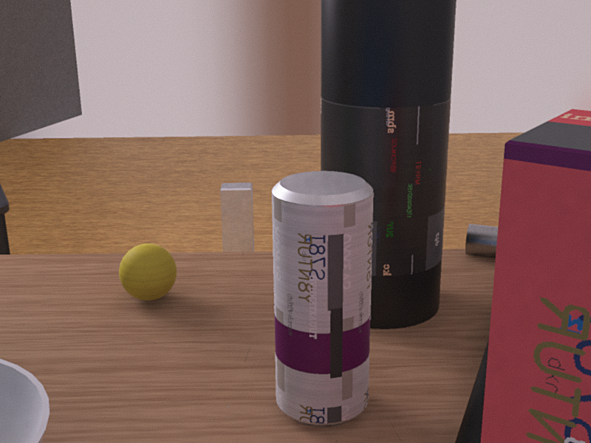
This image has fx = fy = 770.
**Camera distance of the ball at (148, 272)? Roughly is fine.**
Approx. 56cm

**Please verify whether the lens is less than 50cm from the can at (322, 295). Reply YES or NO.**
YES

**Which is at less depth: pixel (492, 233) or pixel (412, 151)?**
Pixel (412, 151)

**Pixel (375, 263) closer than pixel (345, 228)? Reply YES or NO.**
NO

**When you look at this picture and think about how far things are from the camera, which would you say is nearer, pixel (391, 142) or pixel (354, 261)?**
Pixel (354, 261)

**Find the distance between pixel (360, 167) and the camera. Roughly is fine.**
Approx. 50cm

